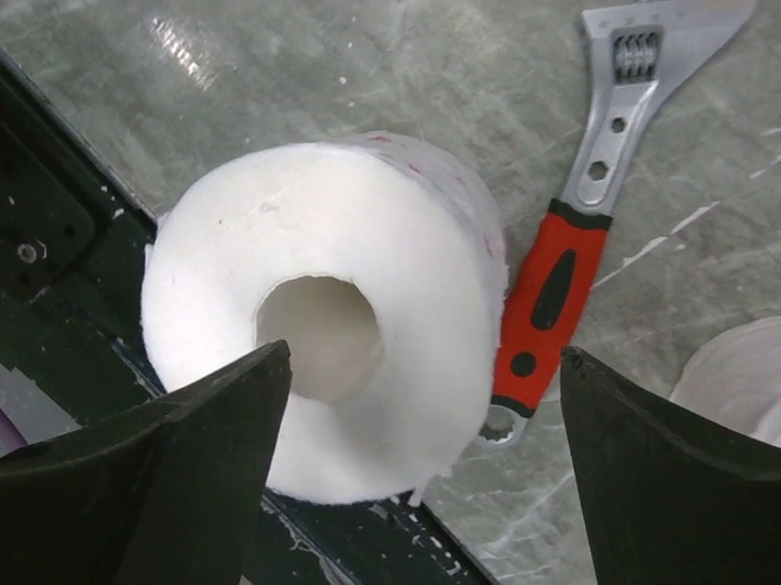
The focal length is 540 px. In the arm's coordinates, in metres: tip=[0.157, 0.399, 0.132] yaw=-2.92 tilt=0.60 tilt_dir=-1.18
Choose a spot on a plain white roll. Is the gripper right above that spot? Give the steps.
Plain white roll: at (328, 249)
Going straight down, the gripper lands at: (421, 350)
Offset right in the picture ≈ -0.025 m
Offset up in the picture ≈ 0.029 m
Picture right, in the arm's axes = (cos(yaw), sin(yaw)) = (cos(-2.92), sin(-2.92)) = (-0.976, -0.220)
Picture up, in the arm's axes = (-sin(yaw), cos(yaw)) = (0.220, -0.976)
Move = offset right × picture right + offset up × picture up = -0.025 × (-0.976, -0.220) + 0.029 × (0.220, -0.976) = (0.031, -0.023) m
Goal = tip + move = (0.157, 0.399) + (0.031, -0.023) = (0.188, 0.376) m
Length of the move = √(0.031² + (-0.023)²) = 0.039 m
Lined up (within 0.02 m)? 0.039 ≥ 0.02, so no
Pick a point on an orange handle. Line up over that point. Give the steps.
Orange handle: at (548, 294)
Going straight down, the gripper lands at: (421, 350)
Offset right in the picture ≈ 0.044 m
Offset up in the picture ≈ -0.013 m (measured in the arm's xy plane; from this camera angle, the point appears above the landing spot)
Picture right, in the arm's axes = (cos(yaw), sin(yaw)) = (cos(-2.92), sin(-2.92)) = (-0.976, -0.220)
Picture up, in the arm's axes = (-sin(yaw), cos(yaw)) = (0.220, -0.976)
Move = offset right × picture right + offset up × picture up = 0.044 × (-0.976, -0.220) + (-0.013) × (0.220, -0.976) = (-0.046, 0.003) m
Goal = tip + move = (0.157, 0.399) + (-0.046, 0.003) = (0.111, 0.402) m
Length of the move = √((-0.046)² + 0.003²) = 0.046 m
Lined up already (within 0.02 m)? 0.046 ≥ 0.02, so no
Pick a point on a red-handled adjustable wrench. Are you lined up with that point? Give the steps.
Red-handled adjustable wrench: at (654, 37)
Going straight down, the gripper lands at: (421, 350)
Offset right in the picture ≈ 0.080 m
Offset up in the picture ≈ 0.097 m
Picture right, in the arm's axes = (cos(yaw), sin(yaw)) = (cos(-2.92), sin(-2.92)) = (-0.976, -0.220)
Picture up, in the arm's axes = (-sin(yaw), cos(yaw)) = (0.220, -0.976)
Move = offset right × picture right + offset up × picture up = 0.080 × (-0.976, -0.220) + 0.097 × (0.220, -0.976) = (-0.057, -0.112) m
Goal = tip + move = (0.157, 0.399) + (-0.057, -0.112) = (0.100, 0.287) m
Length of the move = √((-0.057)² + (-0.112)²) = 0.126 m
Lined up (within 0.02 m)? 0.126 ≥ 0.02, so no
